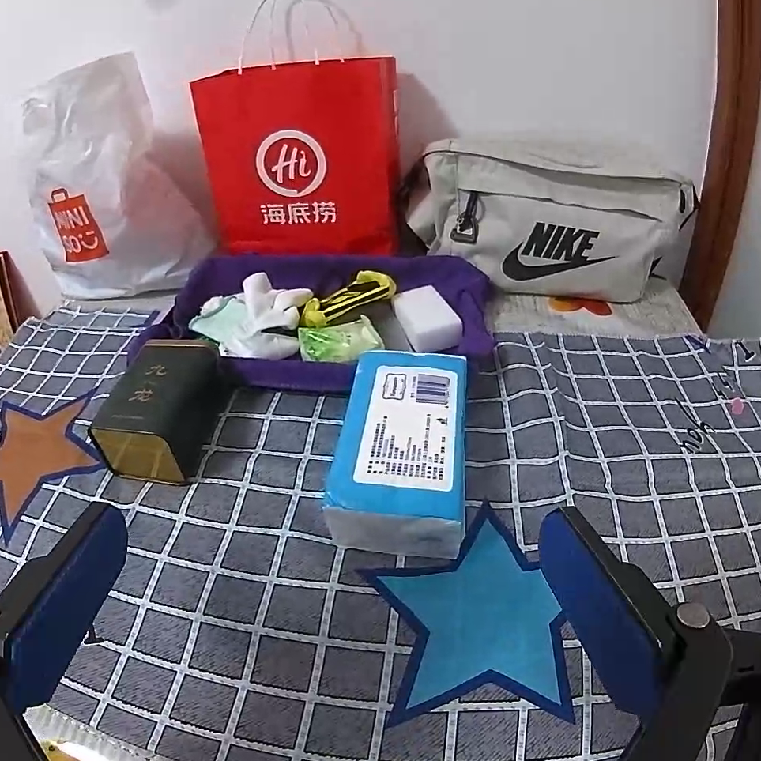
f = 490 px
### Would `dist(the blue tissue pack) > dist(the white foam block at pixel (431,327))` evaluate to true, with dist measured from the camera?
no

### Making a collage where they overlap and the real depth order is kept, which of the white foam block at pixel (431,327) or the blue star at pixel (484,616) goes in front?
the blue star

